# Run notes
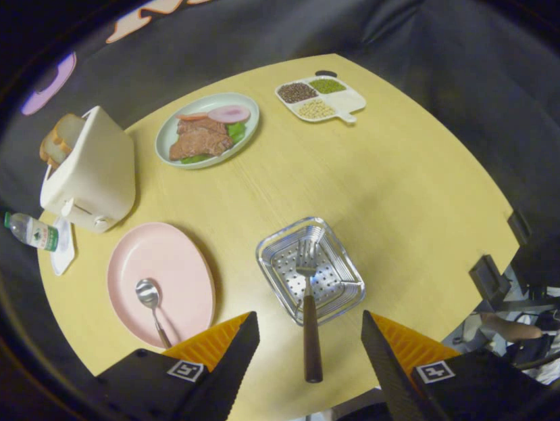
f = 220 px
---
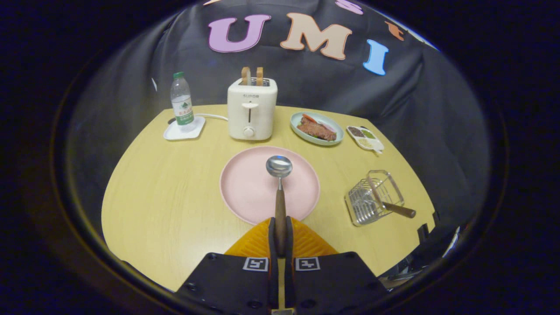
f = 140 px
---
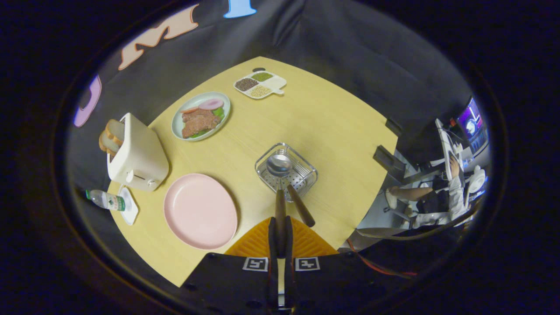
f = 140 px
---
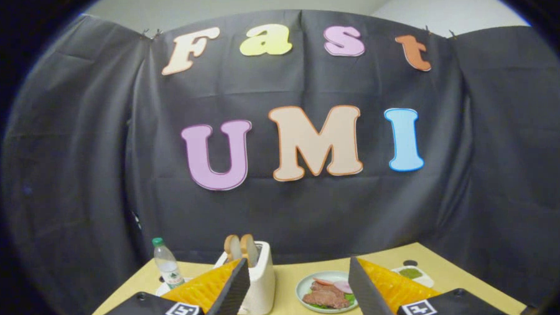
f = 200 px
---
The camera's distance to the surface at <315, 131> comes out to 0.78 m.
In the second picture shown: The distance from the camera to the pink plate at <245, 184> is 0.29 m.
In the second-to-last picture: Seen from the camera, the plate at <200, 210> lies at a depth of 0.29 m.
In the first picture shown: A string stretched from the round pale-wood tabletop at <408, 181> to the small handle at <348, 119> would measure 0.18 m.
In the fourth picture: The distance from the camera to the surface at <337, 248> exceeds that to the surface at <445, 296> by 0.71 m.
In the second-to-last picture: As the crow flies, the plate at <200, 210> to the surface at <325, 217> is 0.31 m.
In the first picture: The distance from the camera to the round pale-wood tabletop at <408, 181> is 0.34 m.
